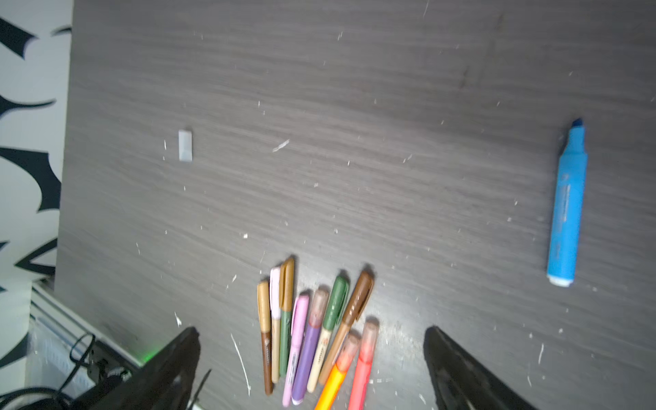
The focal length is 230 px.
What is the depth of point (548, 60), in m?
0.19
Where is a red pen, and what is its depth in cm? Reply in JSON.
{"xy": [370, 333], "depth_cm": 24.7}
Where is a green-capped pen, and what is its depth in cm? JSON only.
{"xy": [340, 288], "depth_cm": 24.8}
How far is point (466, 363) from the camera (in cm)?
7.3
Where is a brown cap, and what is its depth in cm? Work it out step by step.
Pixel: (363, 288)
Edge pixels: (347, 324), (370, 273)
Span in pixels = √((370 - 347)² + (324 - 273)²) = 56 px
True span ≈ 5.9 cm
Depth = focal length × true span / span in pixels = 230 × 5.9 / 56 = 24.2 cm
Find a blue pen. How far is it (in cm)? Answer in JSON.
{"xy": [570, 187], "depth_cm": 18.1}
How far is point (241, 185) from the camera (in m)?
0.30
